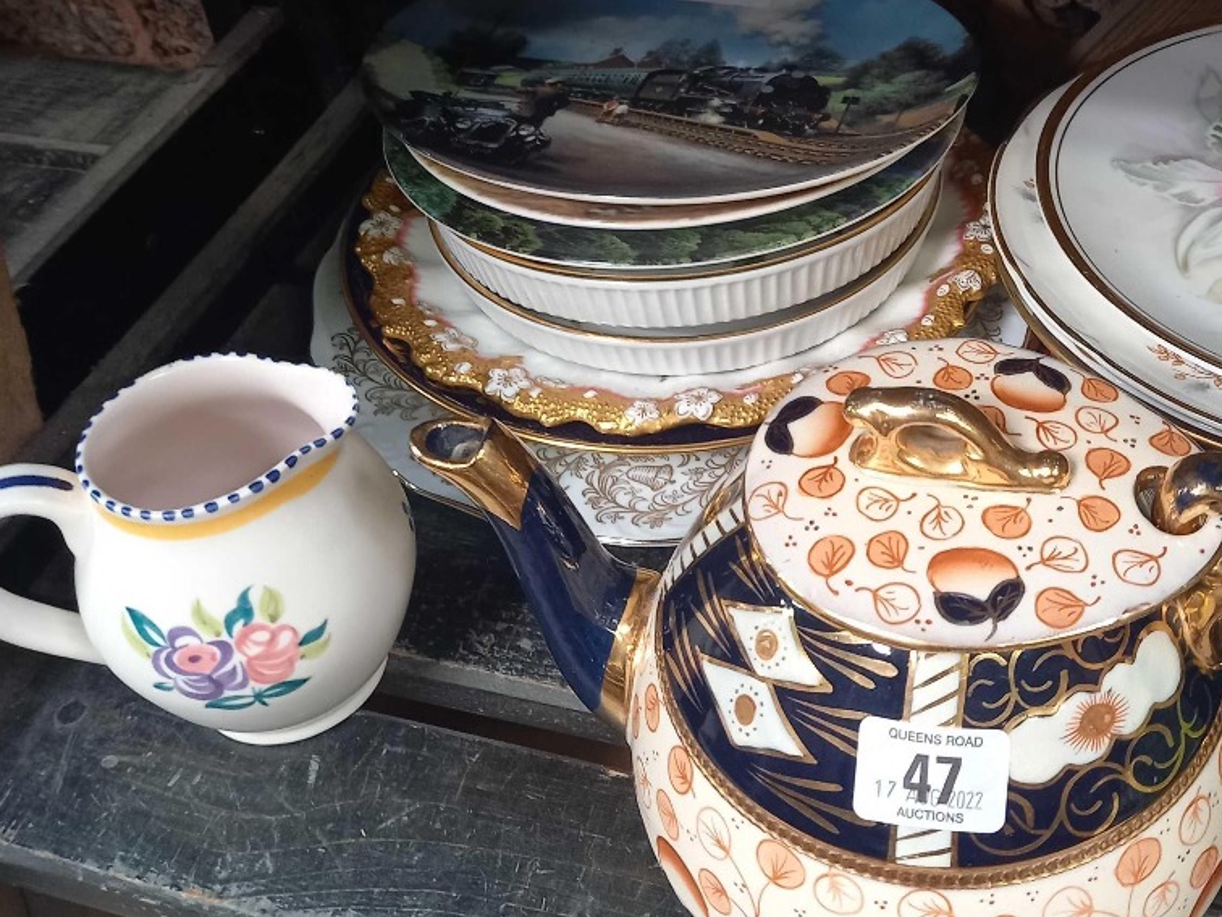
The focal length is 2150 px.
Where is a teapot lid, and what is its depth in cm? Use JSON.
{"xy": [978, 498], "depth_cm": 53.1}
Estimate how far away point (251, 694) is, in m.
0.622
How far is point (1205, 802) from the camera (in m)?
0.556
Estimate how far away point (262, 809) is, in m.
0.647
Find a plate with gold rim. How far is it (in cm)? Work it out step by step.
Position in the image: (631, 401)
Opposite edges: (374, 338), (994, 280)
Apparent span = sqrt((994 - 374)^2 + (338 - 280)^2) = 623 px
Actual span: about 20.6 cm
Depth = focal length * actual span / apparent span = 2150 * 20.6 / 623 = 71.1 cm
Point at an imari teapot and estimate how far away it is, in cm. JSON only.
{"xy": [946, 686], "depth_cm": 52.6}
